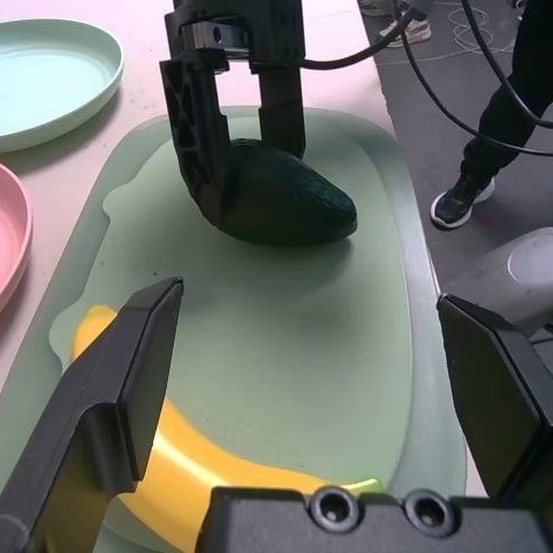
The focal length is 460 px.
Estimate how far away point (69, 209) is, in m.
0.275
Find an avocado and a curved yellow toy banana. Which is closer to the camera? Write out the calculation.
Avocado: at (279, 202), depth: about 21.1 cm
Curved yellow toy banana: at (187, 466), depth: about 14.7 cm
Compare the depths: 14.7 < 21.1
Answer: curved yellow toy banana
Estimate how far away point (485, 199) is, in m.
1.350
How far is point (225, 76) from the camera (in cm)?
37.2
